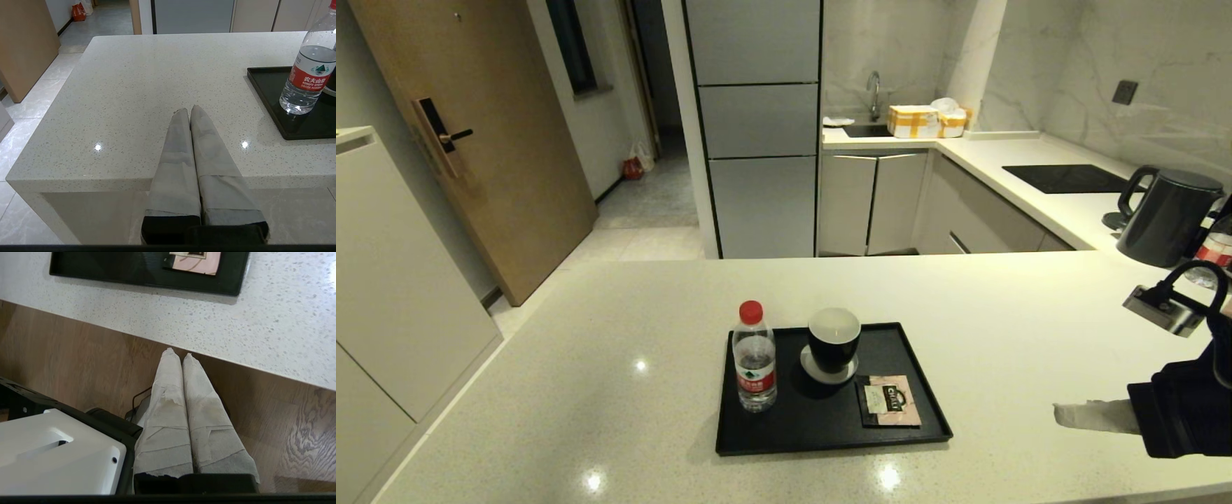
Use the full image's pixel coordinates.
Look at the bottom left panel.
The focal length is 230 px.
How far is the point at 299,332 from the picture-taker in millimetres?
265

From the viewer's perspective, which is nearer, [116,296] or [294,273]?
[294,273]

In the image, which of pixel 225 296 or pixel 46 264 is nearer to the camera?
pixel 225 296

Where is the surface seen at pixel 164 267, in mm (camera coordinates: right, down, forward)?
(-6, -160, 326)

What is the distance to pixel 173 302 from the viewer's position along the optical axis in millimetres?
328

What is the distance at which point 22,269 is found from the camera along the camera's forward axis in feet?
1.506

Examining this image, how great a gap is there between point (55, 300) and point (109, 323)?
14.1cm

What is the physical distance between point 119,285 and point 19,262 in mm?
263

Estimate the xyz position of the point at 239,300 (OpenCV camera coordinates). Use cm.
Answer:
(9.0, -9.8, 29.0)

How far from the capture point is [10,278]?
475 mm

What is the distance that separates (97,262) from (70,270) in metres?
0.063

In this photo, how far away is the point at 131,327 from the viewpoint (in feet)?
1.187

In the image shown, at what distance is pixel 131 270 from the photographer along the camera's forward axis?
0.352 metres

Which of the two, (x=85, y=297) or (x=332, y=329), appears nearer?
(x=332, y=329)

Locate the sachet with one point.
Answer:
(198, 260)

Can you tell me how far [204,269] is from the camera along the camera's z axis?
296 mm

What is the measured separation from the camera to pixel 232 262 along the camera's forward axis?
0.283 metres

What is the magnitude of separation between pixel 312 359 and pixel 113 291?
0.304m
